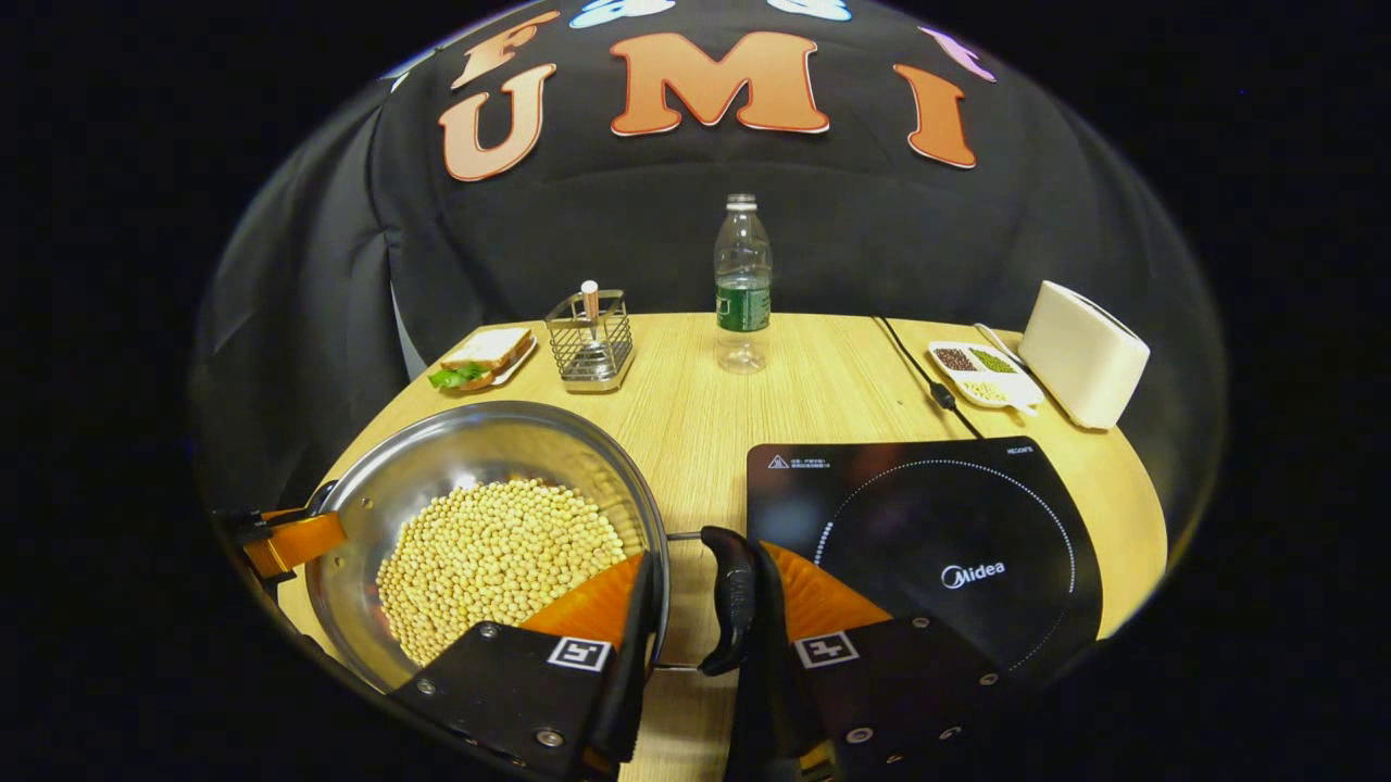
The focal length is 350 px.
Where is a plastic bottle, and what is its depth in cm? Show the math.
Location: (741, 284)
Endpoints: (716, 283), (771, 283)
Apparent size = 771 - 716 = 55 px
True size: about 6.4 cm
Distance from the camera = focal length * true size / apparent size = 350 * 6.4 / 55 = 40.7 cm
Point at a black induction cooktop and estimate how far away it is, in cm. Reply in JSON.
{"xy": [934, 543], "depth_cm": 16.9}
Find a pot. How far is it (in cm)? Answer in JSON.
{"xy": [485, 473], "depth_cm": 24.2}
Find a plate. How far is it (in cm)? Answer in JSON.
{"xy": [519, 362], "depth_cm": 48.8}
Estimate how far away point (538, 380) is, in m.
0.476
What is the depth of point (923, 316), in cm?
62.7
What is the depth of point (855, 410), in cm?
37.6
